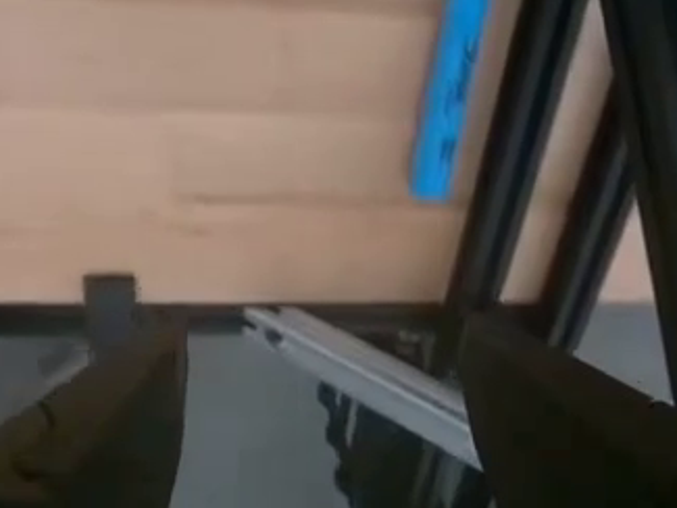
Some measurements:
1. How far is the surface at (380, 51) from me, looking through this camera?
Approximately 29.3 centimeters
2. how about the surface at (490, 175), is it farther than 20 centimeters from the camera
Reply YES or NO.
YES
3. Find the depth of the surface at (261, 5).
Approximately 27.2 centimeters
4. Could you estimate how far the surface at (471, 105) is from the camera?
Approximately 31.6 centimeters
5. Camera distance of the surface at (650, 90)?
Approximately 22.1 centimeters
